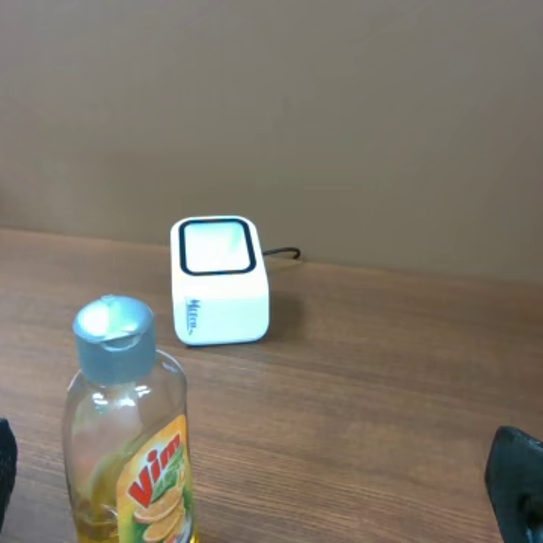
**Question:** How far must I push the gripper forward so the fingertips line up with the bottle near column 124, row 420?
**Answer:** 3.3 in from the fingertips.

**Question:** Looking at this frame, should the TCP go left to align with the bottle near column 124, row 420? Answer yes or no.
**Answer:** yes

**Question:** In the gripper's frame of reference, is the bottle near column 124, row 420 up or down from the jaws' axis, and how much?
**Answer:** Move 2.6 in down.

